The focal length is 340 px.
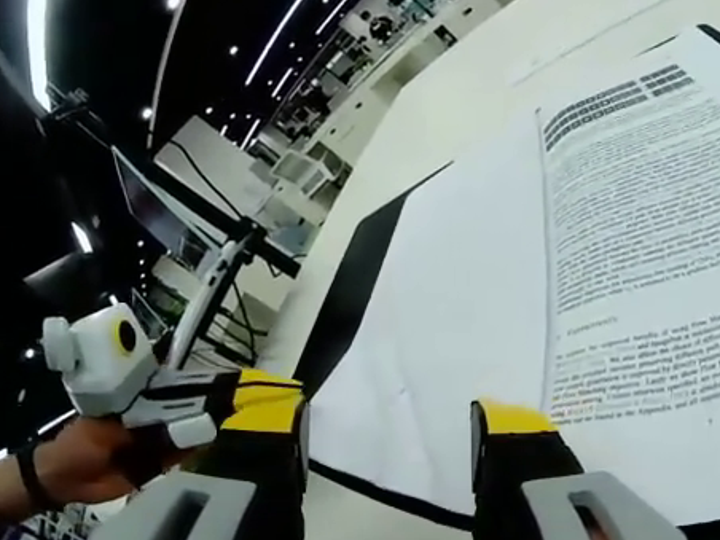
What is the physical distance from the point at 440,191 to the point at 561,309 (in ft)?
0.689

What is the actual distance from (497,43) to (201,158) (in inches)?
180.15

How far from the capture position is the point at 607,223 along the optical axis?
0.133 metres

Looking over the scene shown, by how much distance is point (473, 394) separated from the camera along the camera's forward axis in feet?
0.498

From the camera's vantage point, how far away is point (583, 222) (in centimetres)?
14.8

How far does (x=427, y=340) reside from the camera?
0.209 meters

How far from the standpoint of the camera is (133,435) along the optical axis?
17.3 cm

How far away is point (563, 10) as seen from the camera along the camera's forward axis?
33.7 cm

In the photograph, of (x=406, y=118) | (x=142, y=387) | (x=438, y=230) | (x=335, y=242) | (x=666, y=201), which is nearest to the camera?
(x=666, y=201)

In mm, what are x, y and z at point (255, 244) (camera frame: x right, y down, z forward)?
(-199, -48, 621)

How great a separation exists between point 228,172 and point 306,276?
4292 mm

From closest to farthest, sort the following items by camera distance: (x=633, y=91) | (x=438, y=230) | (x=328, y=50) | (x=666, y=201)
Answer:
1. (x=666, y=201)
2. (x=633, y=91)
3. (x=438, y=230)
4. (x=328, y=50)

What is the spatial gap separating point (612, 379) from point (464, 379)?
0.080 m

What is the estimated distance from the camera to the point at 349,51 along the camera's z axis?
4649 mm

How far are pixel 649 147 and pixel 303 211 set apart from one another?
3614mm

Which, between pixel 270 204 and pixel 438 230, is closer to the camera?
pixel 438 230

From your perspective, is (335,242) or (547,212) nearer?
(547,212)

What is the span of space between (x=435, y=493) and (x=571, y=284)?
0.118m

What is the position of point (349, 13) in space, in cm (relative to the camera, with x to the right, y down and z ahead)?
(-25.3, -432.6, 449.5)

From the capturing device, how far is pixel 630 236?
119 millimetres

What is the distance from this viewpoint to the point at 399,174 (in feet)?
1.540

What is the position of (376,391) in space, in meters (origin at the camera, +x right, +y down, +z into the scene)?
(0.011, 0.083, 0.220)

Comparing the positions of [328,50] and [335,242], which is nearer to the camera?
[335,242]
